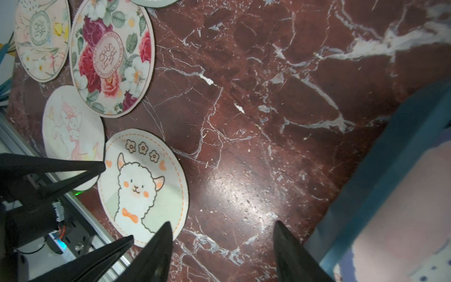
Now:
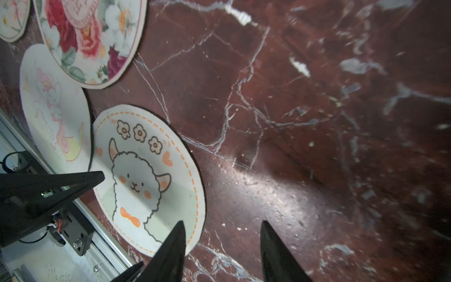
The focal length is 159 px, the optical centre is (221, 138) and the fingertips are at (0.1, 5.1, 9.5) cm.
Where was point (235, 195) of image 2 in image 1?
[208, 187]
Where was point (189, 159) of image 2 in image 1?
[178, 164]
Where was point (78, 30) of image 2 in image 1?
[103, 79]
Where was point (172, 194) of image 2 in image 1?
[164, 191]
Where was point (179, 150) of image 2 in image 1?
[171, 158]
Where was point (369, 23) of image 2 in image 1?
[267, 89]
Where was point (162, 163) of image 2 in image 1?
[159, 169]
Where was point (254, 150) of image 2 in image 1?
[218, 156]
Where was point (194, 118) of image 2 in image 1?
[181, 137]
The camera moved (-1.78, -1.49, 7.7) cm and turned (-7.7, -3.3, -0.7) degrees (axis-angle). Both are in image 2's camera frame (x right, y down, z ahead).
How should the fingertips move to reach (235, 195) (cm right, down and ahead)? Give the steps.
Match in image 1: (208, 187)
Lens distortion: small
Corrected for the turn = (208, 187) rotated by (7.7, 3.3, 0.7) degrees = (217, 164)
Parallax in y = 164 - 195 = -31 px
Pixels from centre = 164 - 138 = 26 px
Depth = (focal length · move down - pixels from centre · move ahead) / parallax = (159 · (-1.49) - 26 · 7.7) / (-31) = (-236.91 - 200.2) / (-31) = -437.11 / (-31) = 14.1 cm
Right of the camera ≈ 1.3 cm
Down from the camera ≈ 4.7 cm
Offset = (right, down, depth) - fingertips = (1.3, 4.7, 14.1) - (0.1, 5.1, 9.5) = (1.2, -0.4, 4.6) cm
If I closed now, would that point be between the fingertips? no
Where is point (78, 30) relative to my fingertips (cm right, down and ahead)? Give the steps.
Match in image 1: (103, 79)
Lens distortion: small
Corrected for the turn = (103, 79) rotated by (7.7, 3.3, 0.7) degrees = (111, 55)
Parallax in x = 111 - 78 = 33 px
Pixels from centre = 111 - 221 = -110 px
Depth = (focal length · move right - pixels from centre · move ahead) / parallax = (159 · (-1.78) - (-110) · 7.7) / 33 = (-283.02 - (-847)) / 33 = 563.98 / 33 = 17.1 cm
Right of the camera ≈ -15.5 cm
Down from the camera ≈ -10.9 cm
Offset = (right, down, depth) - fingertips = (-15.5, -10.9, 17.1) - (0.1, 5.1, 9.5) = (-15.6, -16.0, 7.6) cm
If I closed now, would that point be between the fingertips? no
